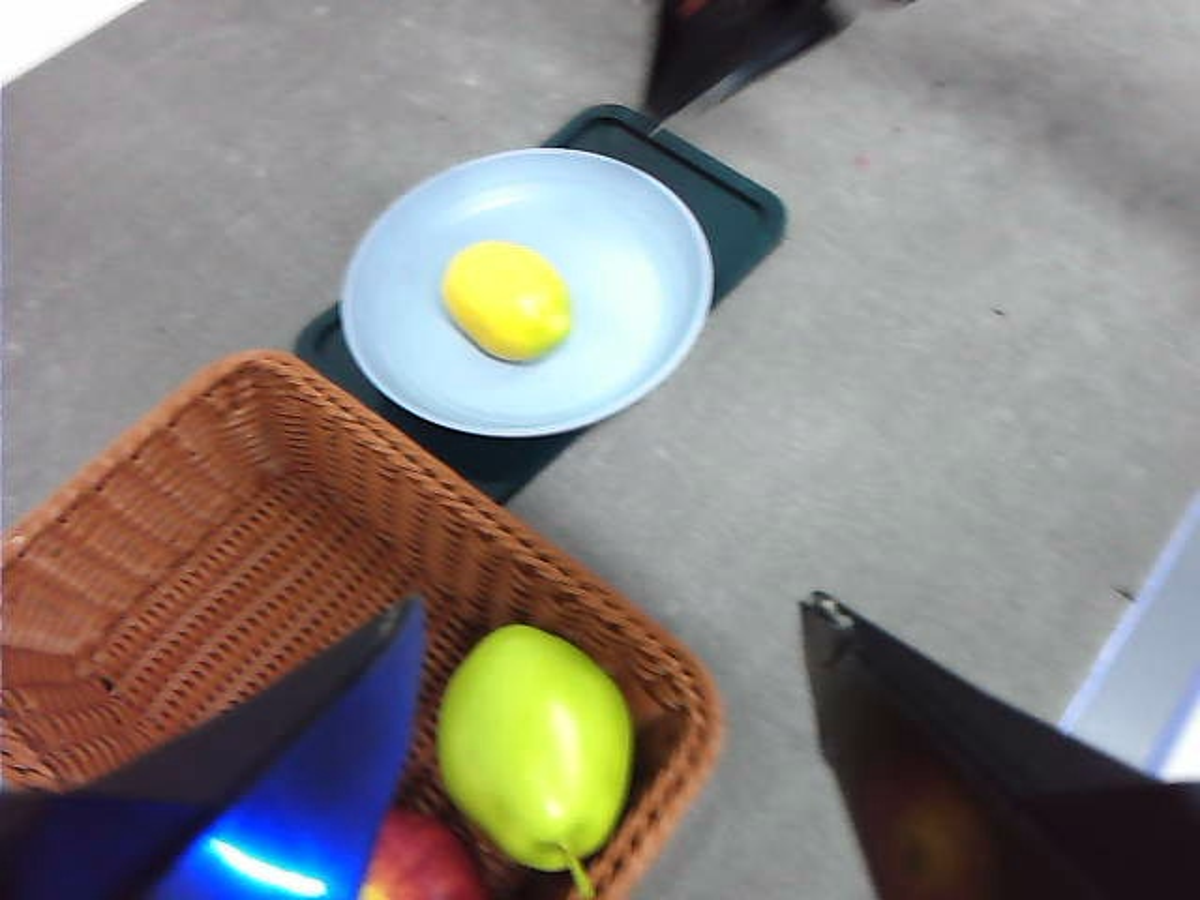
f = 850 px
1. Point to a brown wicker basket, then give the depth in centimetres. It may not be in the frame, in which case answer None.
(227, 527), 42 centimeters
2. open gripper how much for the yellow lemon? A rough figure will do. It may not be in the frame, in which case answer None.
~7 centimeters.
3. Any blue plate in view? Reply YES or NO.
YES.
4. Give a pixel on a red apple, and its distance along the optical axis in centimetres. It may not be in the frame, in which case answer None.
(422, 865), 5 centimeters
